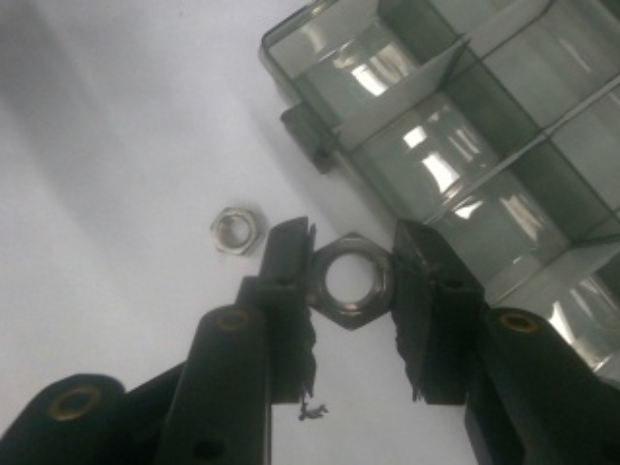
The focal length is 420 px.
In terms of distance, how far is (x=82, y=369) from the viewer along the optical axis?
0.195m

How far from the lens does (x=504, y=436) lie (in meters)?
0.061

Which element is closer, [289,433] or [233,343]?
[233,343]

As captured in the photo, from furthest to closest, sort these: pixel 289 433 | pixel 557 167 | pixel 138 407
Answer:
1. pixel 289 433
2. pixel 557 167
3. pixel 138 407

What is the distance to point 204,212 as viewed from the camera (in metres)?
0.201

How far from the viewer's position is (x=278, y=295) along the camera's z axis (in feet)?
0.243

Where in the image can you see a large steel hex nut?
[332,303]

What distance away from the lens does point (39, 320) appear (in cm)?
19.9

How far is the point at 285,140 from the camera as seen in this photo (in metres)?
0.204

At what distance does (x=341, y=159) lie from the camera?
6.49 inches

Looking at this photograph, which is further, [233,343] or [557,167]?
[557,167]

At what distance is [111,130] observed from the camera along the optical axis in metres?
0.209

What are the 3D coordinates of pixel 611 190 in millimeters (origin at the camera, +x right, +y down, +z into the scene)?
(137, -19, 191)

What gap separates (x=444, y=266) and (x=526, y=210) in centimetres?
13.7

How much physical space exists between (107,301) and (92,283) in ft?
0.038

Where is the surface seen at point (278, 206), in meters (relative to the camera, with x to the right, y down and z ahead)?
(-0.015, -0.012, 0.200)

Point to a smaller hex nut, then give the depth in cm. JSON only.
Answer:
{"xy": [235, 231], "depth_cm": 19.9}

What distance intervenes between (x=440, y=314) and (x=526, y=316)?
0.046 ft

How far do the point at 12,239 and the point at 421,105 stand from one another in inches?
8.23
